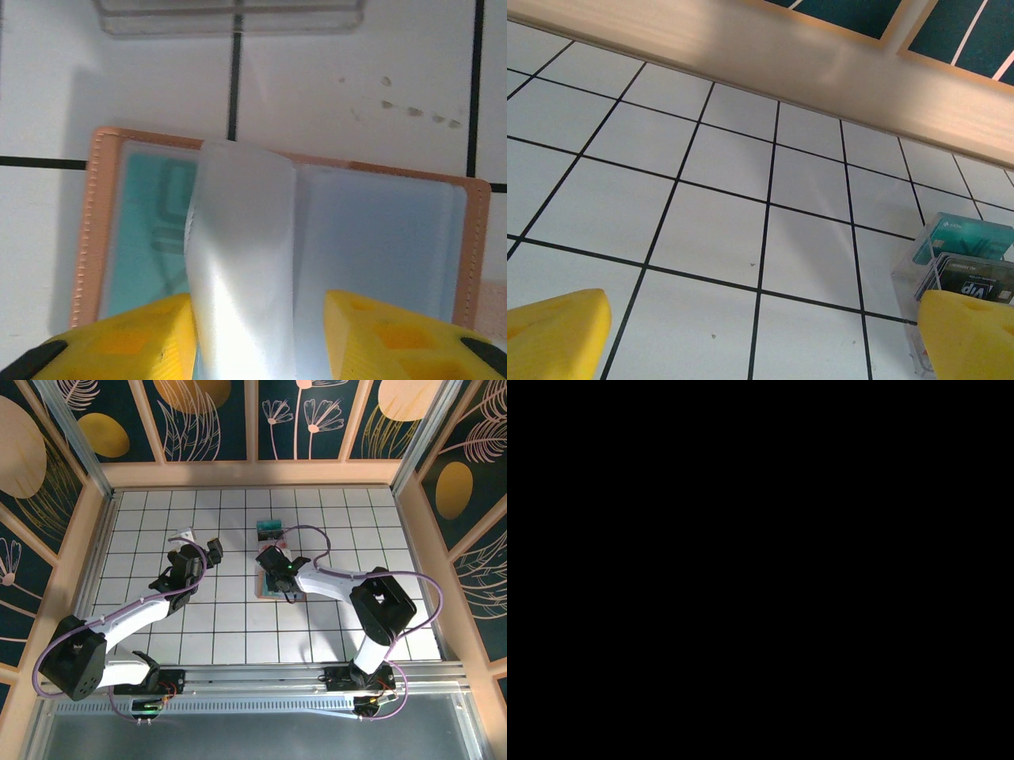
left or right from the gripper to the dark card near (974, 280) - Right
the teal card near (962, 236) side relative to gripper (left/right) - Right
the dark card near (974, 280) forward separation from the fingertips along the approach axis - 5.8 inches
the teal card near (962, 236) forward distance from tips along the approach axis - 6.8 inches
